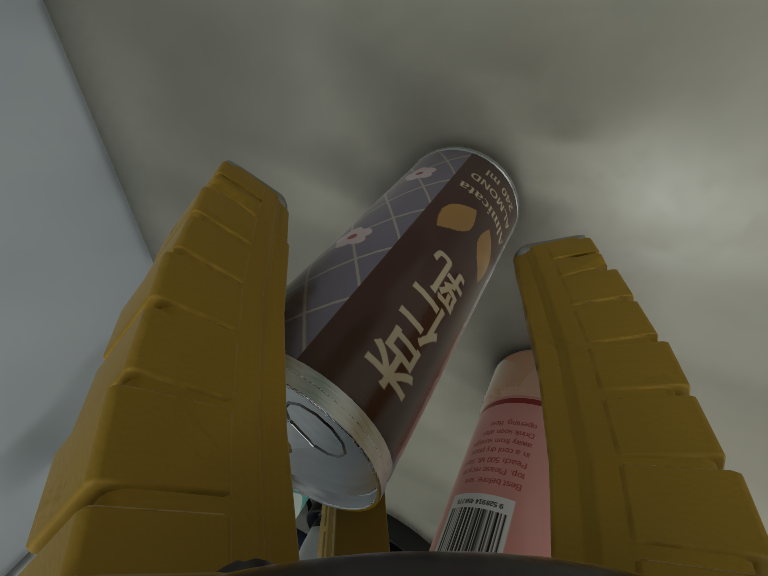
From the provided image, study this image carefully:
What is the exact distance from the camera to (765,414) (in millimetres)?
185

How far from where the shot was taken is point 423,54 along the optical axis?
162mm

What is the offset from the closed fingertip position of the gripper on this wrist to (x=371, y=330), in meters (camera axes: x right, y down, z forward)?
(-0.003, 0.003, -0.038)

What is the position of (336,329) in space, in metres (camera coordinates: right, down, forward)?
(-0.011, 0.009, 0.095)

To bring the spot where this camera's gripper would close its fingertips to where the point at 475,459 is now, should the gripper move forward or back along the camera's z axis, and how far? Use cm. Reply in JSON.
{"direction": "forward", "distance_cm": 4.8}

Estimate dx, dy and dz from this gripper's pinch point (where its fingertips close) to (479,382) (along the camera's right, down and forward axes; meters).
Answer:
(0.057, 0.051, 0.122)

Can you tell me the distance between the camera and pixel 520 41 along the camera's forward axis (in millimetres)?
146

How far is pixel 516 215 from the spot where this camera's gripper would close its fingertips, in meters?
0.076

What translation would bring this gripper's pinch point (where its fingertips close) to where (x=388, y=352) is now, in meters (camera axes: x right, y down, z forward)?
(0.000, 0.008, -0.038)

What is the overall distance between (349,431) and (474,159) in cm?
12.1

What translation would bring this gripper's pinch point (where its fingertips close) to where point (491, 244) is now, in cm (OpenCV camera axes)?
(3.7, -2.2, 1.2)

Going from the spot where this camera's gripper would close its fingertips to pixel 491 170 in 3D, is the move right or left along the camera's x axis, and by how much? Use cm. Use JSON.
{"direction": "right", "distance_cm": 4.1}

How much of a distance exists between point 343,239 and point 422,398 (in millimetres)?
52

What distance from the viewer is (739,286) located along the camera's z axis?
0.159 metres

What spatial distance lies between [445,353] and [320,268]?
1.63 inches

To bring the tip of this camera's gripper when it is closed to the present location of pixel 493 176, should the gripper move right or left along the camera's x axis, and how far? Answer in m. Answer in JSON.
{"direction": "right", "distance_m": 0.041}

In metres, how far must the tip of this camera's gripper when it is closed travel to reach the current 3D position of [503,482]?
0.088

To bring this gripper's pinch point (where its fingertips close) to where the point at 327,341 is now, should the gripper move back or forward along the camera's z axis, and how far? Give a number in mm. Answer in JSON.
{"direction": "back", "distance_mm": 44}

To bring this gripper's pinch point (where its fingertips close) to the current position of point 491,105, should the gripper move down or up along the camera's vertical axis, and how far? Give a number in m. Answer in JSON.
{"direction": "up", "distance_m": 0.076}

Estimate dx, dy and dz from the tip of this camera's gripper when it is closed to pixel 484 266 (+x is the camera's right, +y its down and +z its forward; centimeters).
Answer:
(3.3, -1.4, 0.6)
